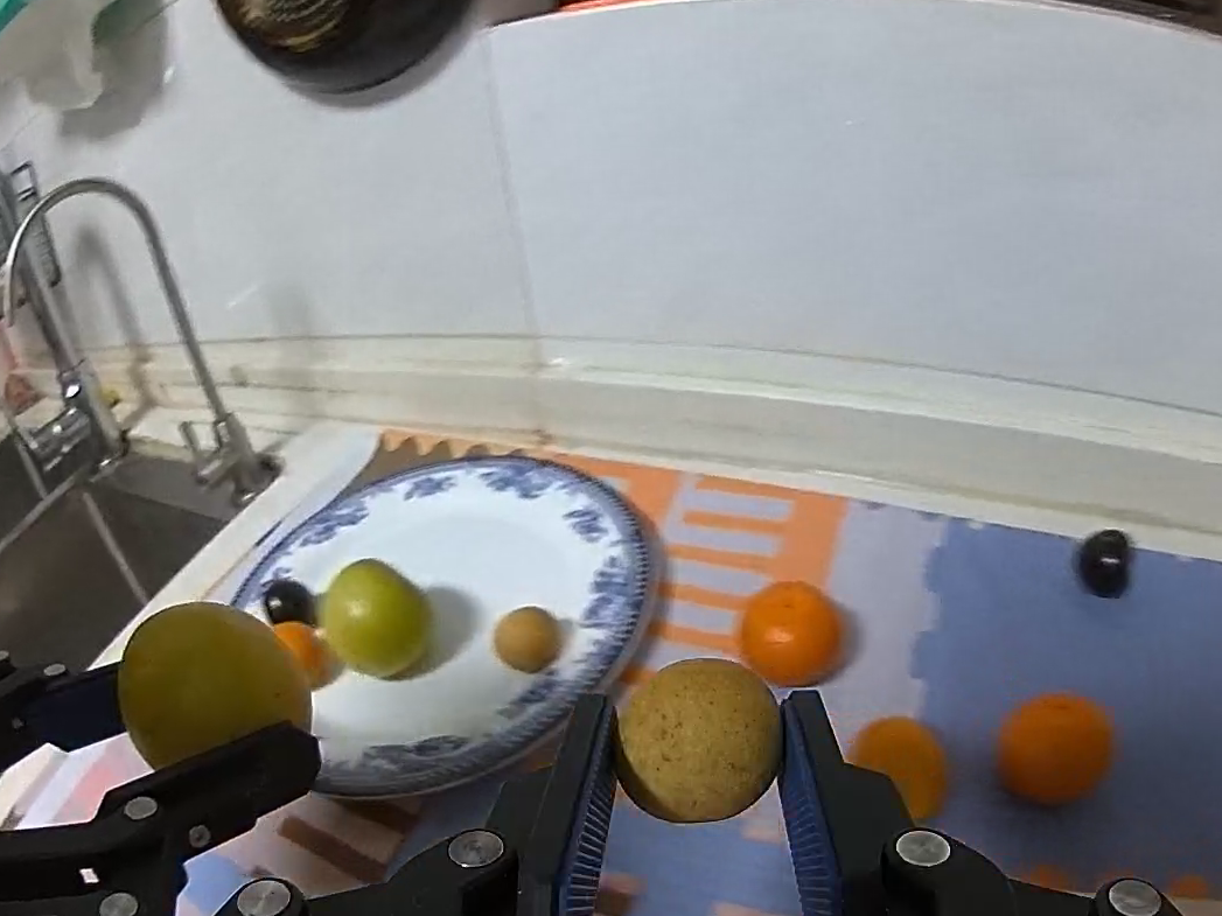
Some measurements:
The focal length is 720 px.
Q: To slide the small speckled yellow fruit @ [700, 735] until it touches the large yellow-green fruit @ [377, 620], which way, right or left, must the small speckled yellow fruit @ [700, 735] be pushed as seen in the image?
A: left
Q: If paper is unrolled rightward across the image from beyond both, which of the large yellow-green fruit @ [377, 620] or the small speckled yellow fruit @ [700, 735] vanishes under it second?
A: the small speckled yellow fruit
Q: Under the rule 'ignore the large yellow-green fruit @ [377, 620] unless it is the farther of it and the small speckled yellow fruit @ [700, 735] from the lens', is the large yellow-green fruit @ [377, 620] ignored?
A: no
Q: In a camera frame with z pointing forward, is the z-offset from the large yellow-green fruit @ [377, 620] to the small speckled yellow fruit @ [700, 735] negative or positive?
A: negative
